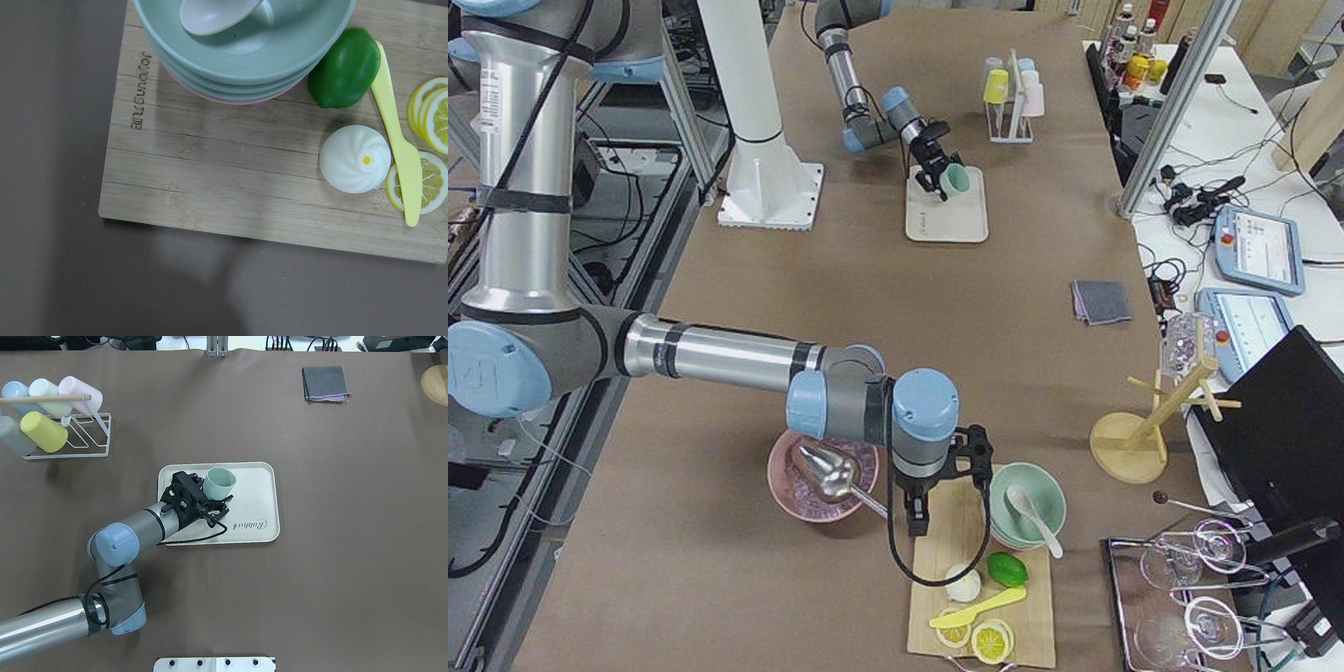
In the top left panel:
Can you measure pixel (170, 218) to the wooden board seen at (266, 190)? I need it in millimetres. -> 93 mm
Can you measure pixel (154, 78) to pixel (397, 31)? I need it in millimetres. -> 231 mm
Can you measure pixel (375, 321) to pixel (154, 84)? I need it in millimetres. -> 312 mm
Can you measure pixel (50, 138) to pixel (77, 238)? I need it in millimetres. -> 100 mm
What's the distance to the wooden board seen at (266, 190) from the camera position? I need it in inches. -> 11.9 in
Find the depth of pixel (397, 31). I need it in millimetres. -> 303 mm
